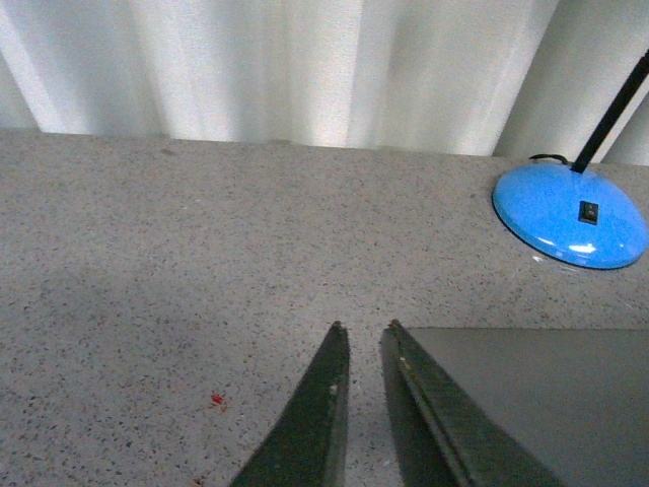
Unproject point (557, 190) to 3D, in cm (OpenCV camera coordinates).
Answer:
(21.6, -5.5, 37.2)

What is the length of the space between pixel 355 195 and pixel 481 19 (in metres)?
0.199

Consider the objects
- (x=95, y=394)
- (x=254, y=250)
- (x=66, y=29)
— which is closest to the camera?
(x=95, y=394)

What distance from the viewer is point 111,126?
17.53 inches

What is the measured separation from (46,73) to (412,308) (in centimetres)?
39.6

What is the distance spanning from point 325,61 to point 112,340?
296mm

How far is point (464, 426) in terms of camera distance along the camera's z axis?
0.218 feet

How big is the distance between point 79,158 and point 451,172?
0.377 meters

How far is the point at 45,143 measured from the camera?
410 mm

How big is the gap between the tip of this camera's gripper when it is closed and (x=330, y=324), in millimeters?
181

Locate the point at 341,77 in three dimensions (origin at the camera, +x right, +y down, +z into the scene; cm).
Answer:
(1.6, -16.4, 38.3)

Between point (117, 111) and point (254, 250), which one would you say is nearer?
point (254, 250)

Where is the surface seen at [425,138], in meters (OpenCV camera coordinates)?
(0.120, -0.131, 0.477)

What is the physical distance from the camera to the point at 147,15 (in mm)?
351

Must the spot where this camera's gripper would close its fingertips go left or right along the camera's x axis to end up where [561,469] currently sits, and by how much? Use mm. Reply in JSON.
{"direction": "right", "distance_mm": 119}

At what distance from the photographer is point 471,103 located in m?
0.422

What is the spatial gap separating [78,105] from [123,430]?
34.6 centimetres

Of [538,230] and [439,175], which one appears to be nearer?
[538,230]

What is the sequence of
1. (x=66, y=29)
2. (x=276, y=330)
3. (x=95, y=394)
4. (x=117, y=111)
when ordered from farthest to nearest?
(x=117, y=111) → (x=66, y=29) → (x=276, y=330) → (x=95, y=394)

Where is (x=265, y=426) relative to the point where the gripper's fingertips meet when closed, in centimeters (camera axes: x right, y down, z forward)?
(-4.2, 7.8, 12.4)

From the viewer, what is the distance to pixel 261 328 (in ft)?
0.894

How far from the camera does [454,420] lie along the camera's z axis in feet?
0.222

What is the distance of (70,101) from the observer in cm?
40.5

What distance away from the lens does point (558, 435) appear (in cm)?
22.9

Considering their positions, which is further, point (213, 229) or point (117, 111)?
point (117, 111)

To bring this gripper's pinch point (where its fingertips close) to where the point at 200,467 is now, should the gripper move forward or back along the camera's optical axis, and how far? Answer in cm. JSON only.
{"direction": "forward", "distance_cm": 10.6}
